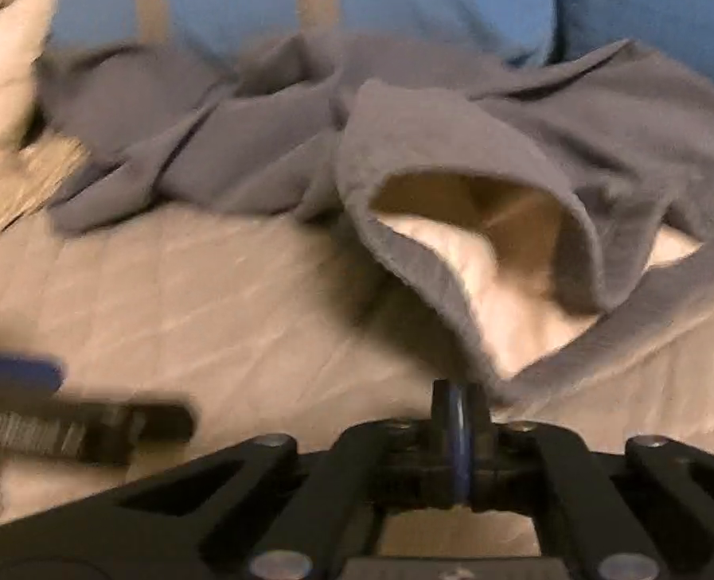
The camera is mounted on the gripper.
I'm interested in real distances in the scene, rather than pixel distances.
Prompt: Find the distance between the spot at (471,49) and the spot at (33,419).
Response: About 41.2 cm.

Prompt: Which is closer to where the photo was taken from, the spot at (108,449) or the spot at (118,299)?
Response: The spot at (108,449).

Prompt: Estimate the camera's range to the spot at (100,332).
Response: About 32.1 cm.

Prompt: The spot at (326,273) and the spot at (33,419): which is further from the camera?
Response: The spot at (326,273).

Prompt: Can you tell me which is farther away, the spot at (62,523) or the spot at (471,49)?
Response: The spot at (471,49).

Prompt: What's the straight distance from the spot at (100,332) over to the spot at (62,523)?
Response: About 28.3 cm.

